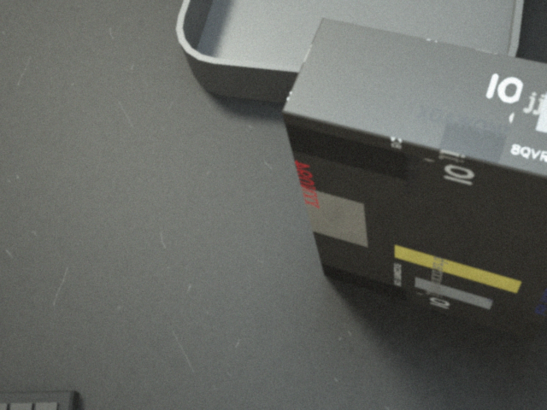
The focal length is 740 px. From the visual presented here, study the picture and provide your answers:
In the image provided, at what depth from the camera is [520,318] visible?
485 mm

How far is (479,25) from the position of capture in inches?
24.92

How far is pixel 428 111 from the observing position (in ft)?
1.130

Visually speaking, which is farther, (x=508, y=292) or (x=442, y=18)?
(x=442, y=18)

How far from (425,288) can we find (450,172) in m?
0.170

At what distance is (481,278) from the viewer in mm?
449

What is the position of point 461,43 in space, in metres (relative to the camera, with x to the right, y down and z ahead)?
(0.159, -0.136, 0.627)

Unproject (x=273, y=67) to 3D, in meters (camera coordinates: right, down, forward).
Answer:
(0.000, -0.109, 0.591)

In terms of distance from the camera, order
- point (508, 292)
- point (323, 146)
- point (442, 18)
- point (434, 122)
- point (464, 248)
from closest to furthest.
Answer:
1. point (434, 122)
2. point (323, 146)
3. point (464, 248)
4. point (508, 292)
5. point (442, 18)

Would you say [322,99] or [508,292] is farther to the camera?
[508,292]

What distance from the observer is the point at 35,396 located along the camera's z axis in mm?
538

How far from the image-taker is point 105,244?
599mm

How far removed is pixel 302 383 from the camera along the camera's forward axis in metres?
0.527

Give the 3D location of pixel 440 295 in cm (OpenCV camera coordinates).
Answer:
(11.3, 6.2, 50.3)

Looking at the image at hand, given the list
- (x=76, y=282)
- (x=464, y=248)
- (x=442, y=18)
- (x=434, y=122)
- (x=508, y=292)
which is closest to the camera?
(x=434, y=122)

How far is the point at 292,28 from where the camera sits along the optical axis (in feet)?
2.171

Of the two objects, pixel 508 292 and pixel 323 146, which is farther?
pixel 508 292

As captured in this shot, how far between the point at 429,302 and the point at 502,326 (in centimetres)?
5.2

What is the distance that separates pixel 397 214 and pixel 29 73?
0.424 meters

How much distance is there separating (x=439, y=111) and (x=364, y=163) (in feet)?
0.159

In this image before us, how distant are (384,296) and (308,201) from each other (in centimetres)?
13.8

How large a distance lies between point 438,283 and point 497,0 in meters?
0.290

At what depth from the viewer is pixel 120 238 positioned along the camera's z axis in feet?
1.967
